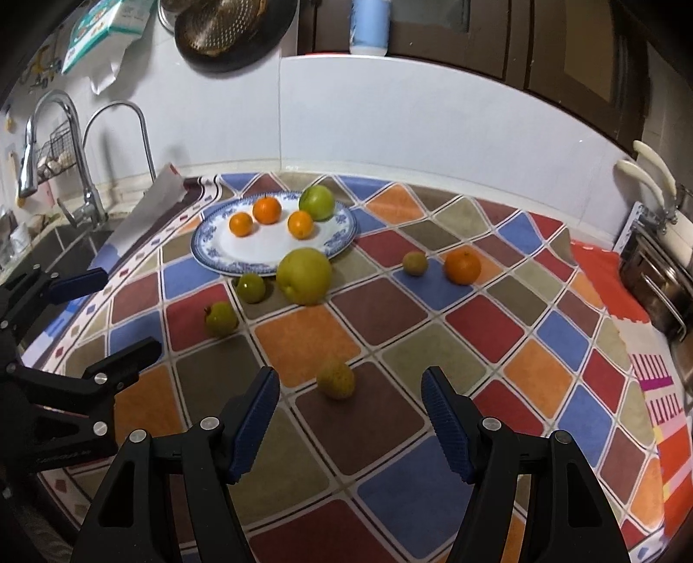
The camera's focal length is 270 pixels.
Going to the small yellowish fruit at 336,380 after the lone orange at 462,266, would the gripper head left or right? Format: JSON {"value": "left"}
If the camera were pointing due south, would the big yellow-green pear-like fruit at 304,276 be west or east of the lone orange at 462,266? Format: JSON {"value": "east"}
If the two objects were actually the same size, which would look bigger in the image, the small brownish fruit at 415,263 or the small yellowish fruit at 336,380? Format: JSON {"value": "the small yellowish fruit"}
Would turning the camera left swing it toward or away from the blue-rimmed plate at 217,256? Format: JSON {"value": "toward"}
